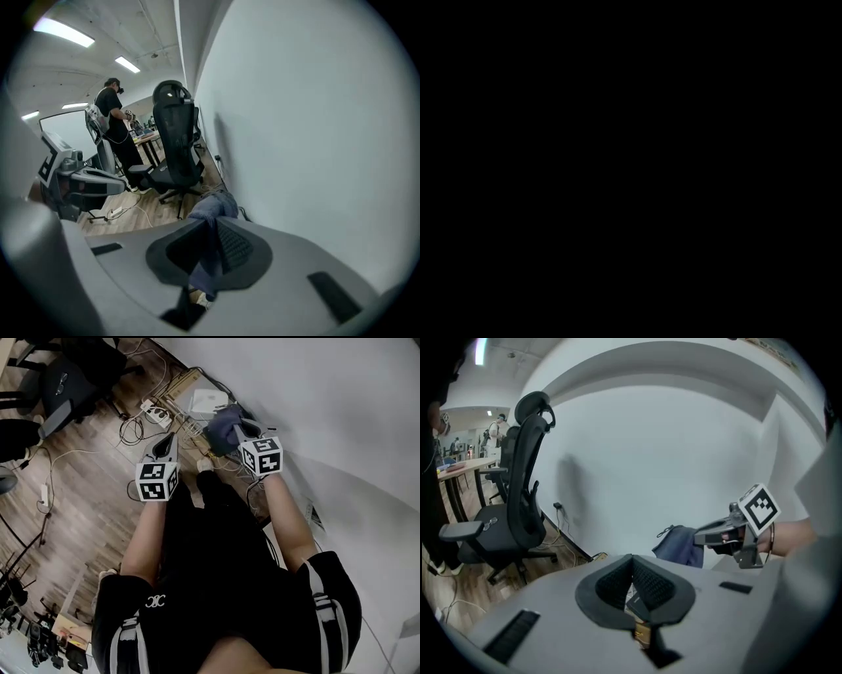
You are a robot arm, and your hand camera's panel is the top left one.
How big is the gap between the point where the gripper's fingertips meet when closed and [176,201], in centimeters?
119.2

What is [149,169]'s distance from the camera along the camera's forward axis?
2.091 feet

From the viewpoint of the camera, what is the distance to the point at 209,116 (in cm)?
115.2

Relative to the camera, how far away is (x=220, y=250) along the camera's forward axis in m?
0.091

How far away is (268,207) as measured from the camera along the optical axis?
0.340 meters

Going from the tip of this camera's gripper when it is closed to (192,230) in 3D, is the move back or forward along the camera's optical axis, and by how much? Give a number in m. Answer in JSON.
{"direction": "back", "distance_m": 0.030}

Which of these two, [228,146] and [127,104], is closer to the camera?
[228,146]

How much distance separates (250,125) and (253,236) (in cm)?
37.1

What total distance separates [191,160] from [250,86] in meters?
0.647

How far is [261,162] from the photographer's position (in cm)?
34.1

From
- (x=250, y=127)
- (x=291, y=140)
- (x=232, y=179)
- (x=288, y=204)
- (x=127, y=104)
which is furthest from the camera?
(x=127, y=104)

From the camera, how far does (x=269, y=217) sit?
34.5 cm

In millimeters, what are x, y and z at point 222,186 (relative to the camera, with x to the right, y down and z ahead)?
(144, 249, 1275)

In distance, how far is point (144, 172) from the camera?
62.2cm

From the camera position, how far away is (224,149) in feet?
2.813

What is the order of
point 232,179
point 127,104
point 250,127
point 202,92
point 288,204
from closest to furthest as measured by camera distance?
point 288,204
point 250,127
point 232,179
point 202,92
point 127,104

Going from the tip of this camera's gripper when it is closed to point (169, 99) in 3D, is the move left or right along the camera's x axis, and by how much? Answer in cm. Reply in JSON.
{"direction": "left", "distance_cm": 23.4}

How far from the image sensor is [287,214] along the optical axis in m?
0.241

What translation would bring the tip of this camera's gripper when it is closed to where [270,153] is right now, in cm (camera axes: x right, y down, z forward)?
(18.7, -9.8, 17.3)

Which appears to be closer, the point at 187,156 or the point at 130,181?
the point at 187,156

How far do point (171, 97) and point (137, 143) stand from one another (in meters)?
1.001

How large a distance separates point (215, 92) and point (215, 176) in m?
1.075

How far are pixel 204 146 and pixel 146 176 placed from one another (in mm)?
1994

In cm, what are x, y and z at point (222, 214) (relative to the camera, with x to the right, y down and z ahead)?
(1.3, 5.5, 11.1)

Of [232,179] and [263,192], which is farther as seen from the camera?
[232,179]

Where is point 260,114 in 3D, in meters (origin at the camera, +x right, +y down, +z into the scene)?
(0.151, -0.164, 0.265)

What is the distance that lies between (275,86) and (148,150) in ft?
5.521
